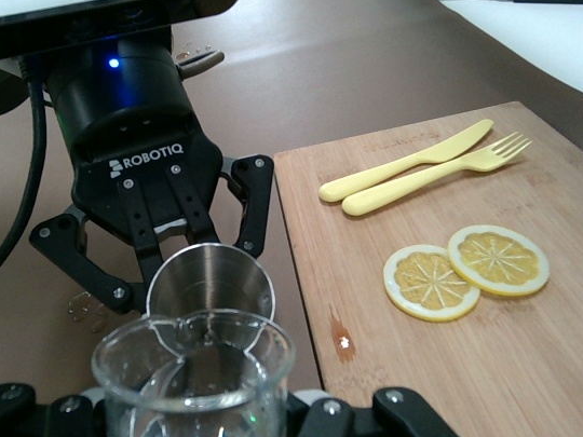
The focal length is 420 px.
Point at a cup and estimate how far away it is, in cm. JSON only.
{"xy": [190, 386], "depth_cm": 14.1}
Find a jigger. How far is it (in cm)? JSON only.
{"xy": [211, 284], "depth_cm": 19.3}
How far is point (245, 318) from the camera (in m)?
0.148
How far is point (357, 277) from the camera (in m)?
0.286
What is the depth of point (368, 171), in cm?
35.3
